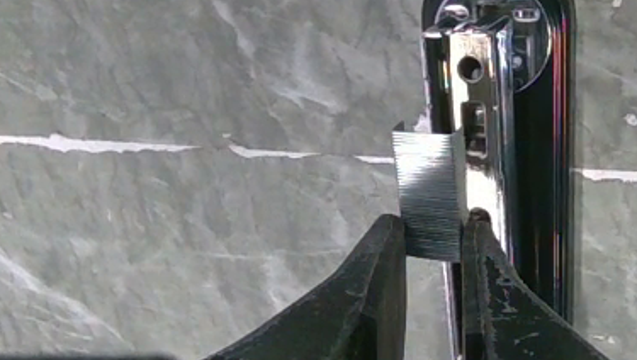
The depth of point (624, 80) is 6.5 in.
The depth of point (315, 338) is 3.4 in.
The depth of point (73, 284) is 11.1 in.
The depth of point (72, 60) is 9.6 in.
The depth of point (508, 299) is 3.8 in.
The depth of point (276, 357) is 3.2 in.
